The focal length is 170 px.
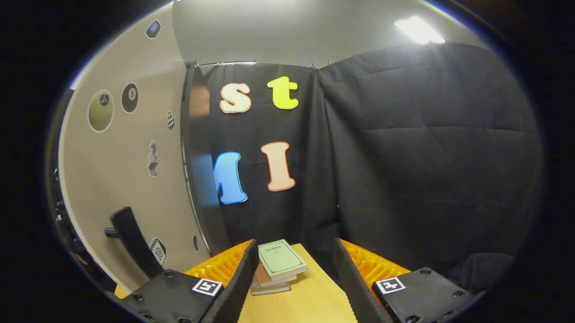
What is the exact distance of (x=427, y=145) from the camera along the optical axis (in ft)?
1.70

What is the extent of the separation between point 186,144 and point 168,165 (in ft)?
0.30

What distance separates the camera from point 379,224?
69.6 cm

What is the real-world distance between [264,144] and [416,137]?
2.555 ft

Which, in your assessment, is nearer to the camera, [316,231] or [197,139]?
[197,139]

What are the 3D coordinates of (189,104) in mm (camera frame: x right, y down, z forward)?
(-243, -164, 336)

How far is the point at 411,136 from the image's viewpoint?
582mm

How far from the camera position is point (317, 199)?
37.82 inches

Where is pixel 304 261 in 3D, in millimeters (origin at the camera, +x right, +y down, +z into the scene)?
(65, 463, 559)

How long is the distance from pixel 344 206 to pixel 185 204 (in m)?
0.81

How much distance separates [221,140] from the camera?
0.82 m

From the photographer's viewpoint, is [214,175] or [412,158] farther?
[214,175]

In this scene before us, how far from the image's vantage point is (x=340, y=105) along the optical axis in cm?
90.8

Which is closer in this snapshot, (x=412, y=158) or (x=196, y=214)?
(x=196, y=214)

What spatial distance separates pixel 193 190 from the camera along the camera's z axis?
0.35 metres

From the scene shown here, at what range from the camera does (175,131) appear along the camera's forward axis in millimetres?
299

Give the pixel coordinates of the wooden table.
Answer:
(298, 311)

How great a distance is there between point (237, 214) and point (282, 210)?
0.27 m
